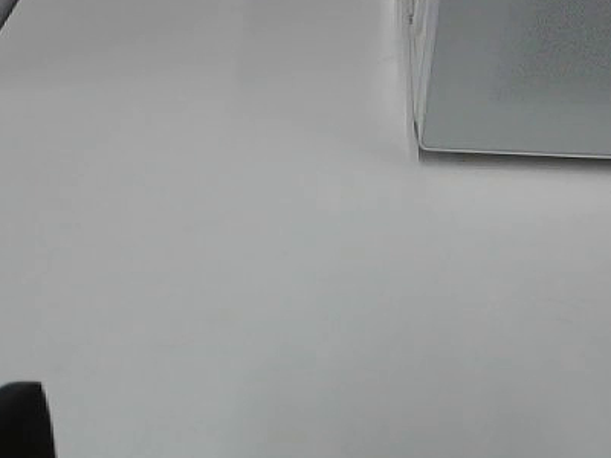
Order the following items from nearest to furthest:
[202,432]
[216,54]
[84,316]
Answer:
[202,432] → [84,316] → [216,54]

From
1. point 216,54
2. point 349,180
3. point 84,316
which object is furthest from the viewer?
point 216,54

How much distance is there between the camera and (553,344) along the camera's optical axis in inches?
16.23

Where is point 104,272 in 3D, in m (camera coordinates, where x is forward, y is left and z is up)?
(0.464, 0.120, -0.026)

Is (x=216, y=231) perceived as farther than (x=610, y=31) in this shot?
Yes

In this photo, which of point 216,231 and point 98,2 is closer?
point 216,231

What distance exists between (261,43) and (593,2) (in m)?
0.29

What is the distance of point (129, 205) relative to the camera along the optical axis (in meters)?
0.50

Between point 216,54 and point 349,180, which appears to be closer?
point 349,180

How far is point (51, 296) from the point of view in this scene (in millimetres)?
452

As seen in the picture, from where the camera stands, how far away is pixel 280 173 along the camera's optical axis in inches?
20.40

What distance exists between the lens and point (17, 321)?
44.1 centimetres

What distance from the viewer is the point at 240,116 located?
56.2 cm

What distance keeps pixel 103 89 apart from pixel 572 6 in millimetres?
348

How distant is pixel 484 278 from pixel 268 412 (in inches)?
6.02

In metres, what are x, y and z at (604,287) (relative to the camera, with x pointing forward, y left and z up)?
(0.436, -0.177, -0.035)

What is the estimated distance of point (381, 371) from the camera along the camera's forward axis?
40.7 centimetres

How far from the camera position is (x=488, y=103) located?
470 mm

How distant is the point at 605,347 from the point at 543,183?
0.13m

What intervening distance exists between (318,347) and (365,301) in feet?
0.14

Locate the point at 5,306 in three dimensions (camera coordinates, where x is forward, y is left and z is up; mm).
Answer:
(449, 171, -44)

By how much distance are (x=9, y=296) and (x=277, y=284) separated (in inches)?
6.05

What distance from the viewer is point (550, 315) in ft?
1.39
